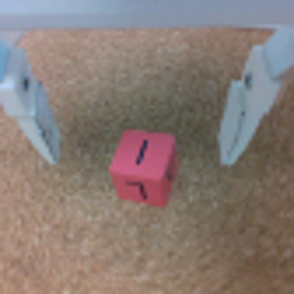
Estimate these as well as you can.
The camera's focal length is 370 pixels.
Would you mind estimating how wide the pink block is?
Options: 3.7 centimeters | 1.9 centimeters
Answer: 3.7 centimeters
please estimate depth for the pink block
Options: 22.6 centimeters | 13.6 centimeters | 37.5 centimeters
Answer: 22.6 centimeters
